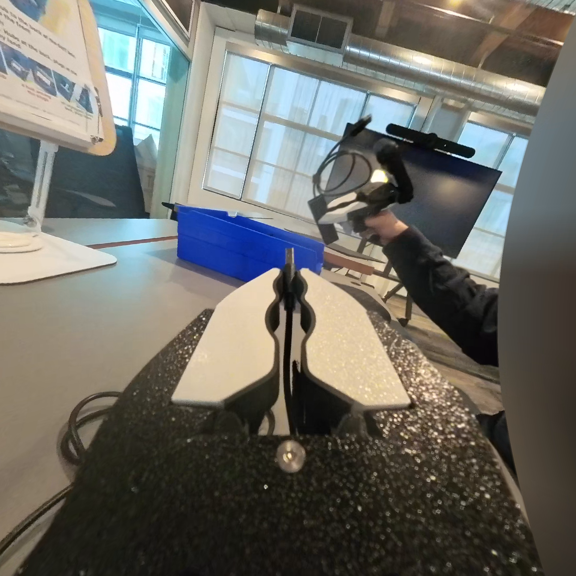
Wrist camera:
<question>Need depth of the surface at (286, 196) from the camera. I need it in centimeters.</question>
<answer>About 415 cm.</answer>
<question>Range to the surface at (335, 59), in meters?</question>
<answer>Close to 2.91 m.</answer>
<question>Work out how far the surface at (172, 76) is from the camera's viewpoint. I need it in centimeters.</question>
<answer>The camera is 355 cm from the surface at (172, 76).</answer>
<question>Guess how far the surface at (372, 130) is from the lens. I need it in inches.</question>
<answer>It's 99 in away.</answer>
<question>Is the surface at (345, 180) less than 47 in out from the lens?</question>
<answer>no</answer>
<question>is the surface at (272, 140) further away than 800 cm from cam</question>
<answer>no</answer>
